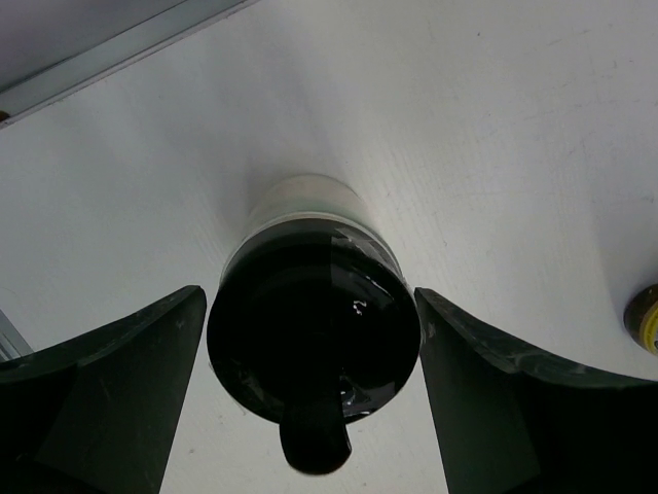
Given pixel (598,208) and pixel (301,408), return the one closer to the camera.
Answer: pixel (301,408)
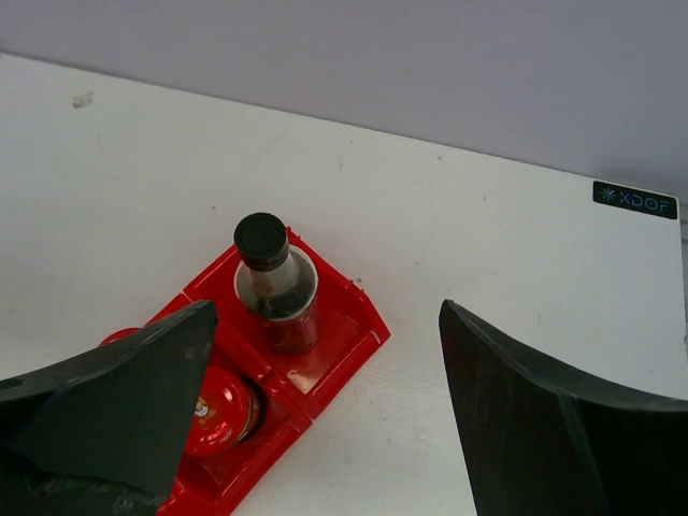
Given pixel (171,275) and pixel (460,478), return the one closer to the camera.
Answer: pixel (460,478)
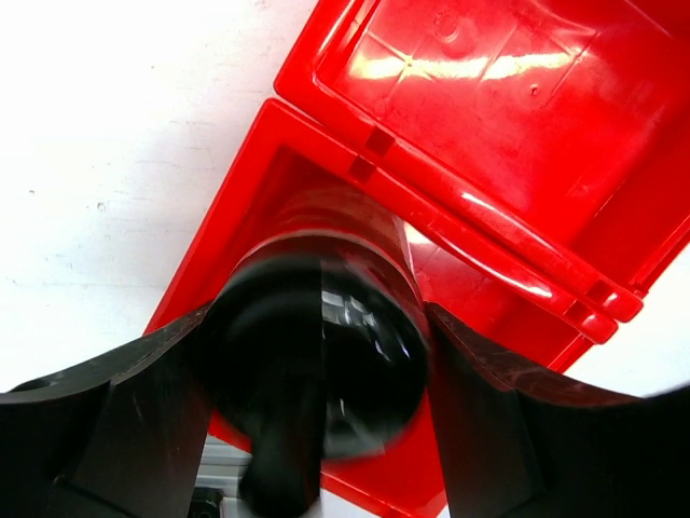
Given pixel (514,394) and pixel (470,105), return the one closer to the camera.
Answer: pixel (514,394)
